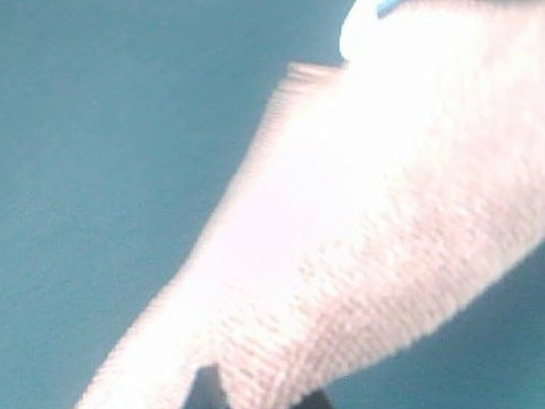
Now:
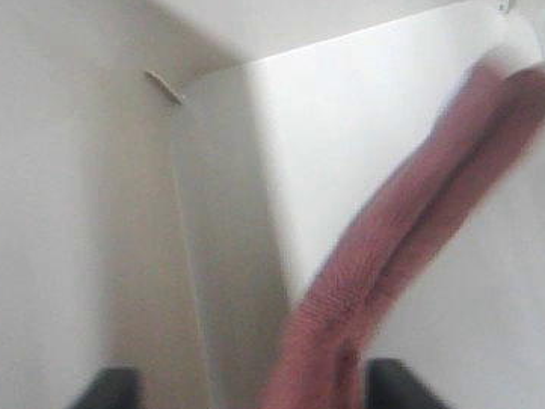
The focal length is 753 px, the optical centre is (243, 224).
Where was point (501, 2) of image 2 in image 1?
out of view
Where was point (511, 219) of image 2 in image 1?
out of view
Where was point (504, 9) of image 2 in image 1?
out of view
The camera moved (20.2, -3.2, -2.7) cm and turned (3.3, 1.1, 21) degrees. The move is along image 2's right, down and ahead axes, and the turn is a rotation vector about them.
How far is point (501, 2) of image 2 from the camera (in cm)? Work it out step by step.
In image 1: out of view, so can't triangulate
Depth ≈ 42.8 cm
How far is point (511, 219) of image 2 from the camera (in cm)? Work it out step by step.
In image 1: out of view, so can't triangulate
Depth ≈ 40.1 cm
